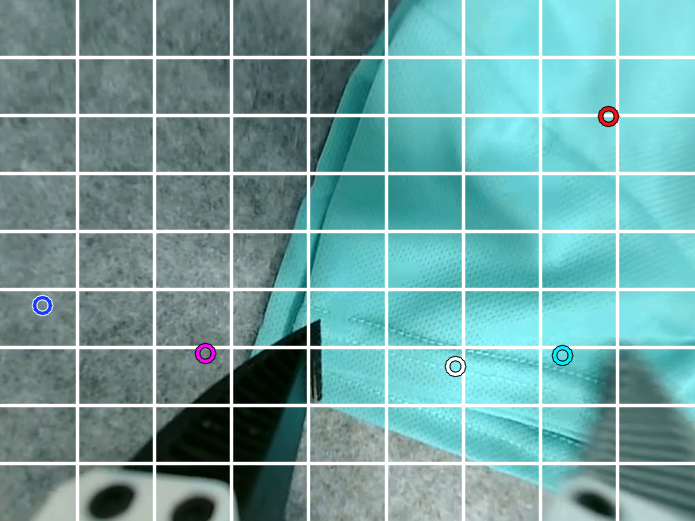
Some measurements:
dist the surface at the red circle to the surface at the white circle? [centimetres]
Approx. 8.4 cm.
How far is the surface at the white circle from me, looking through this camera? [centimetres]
Approx. 15.0 cm.
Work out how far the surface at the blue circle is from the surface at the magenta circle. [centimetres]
Approx. 4.8 cm.
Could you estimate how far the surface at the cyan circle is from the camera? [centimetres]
Approx. 15.5 cm.
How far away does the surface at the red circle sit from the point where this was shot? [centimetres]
Approx. 14.3 cm.
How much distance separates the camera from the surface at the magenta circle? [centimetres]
Approx. 14.9 cm.
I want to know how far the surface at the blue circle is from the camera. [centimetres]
Approx. 14.3 cm.
